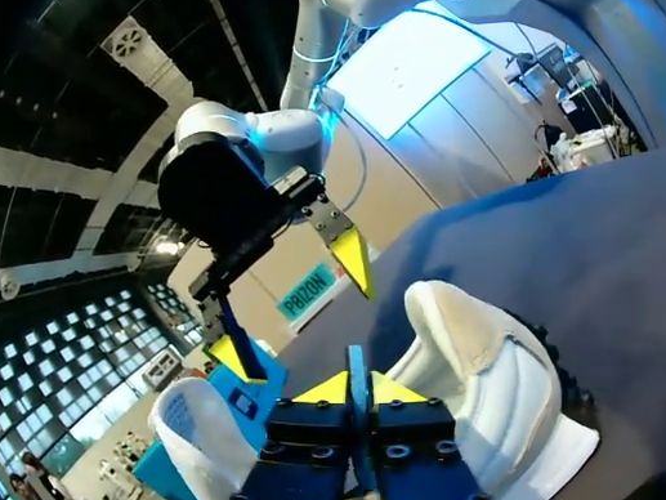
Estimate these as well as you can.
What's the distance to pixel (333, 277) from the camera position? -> About 5.7 ft.
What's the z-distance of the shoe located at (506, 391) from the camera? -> About 0.2 ft.
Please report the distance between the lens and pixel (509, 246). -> About 1.0 ft.
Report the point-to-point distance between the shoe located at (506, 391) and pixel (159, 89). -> About 20.8 ft.
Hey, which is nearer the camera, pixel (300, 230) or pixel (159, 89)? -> Pixel (300, 230).
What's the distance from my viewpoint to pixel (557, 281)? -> About 0.6 ft.
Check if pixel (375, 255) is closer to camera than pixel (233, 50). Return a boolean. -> True
